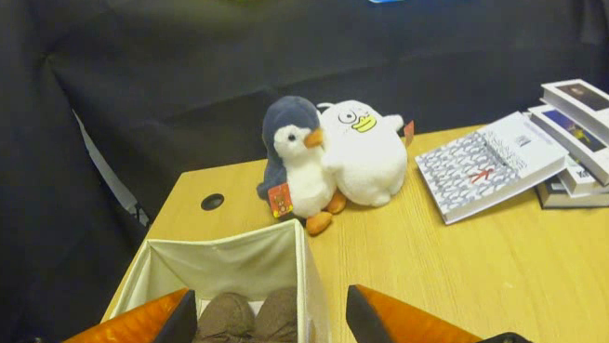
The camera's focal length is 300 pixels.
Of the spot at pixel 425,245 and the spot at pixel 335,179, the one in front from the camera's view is the spot at pixel 425,245.
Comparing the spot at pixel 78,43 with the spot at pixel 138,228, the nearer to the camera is the spot at pixel 78,43.
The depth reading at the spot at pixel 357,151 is 46.0 cm.
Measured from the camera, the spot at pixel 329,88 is 73.5 cm away.
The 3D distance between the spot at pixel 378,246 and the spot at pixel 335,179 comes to 14.1 cm.
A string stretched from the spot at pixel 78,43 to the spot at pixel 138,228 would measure 71.3 cm.
